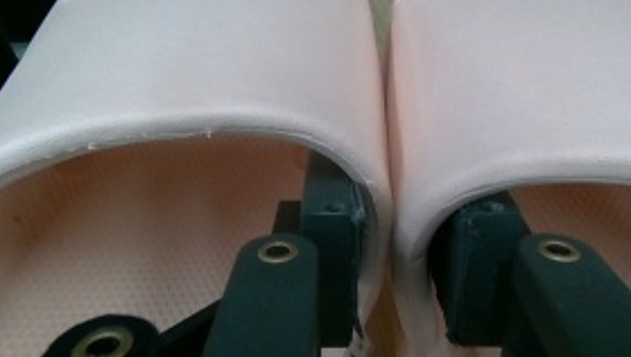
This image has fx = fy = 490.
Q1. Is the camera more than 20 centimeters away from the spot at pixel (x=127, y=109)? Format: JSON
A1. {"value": false}

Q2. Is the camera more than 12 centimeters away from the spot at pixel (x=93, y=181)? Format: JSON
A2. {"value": true}

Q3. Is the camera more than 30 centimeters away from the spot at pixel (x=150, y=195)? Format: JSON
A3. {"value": false}

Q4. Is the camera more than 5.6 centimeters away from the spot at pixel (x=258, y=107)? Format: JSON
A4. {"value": true}

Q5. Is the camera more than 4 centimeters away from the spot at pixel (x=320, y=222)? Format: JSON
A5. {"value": true}

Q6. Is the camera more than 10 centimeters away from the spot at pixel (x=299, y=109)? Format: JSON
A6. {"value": false}

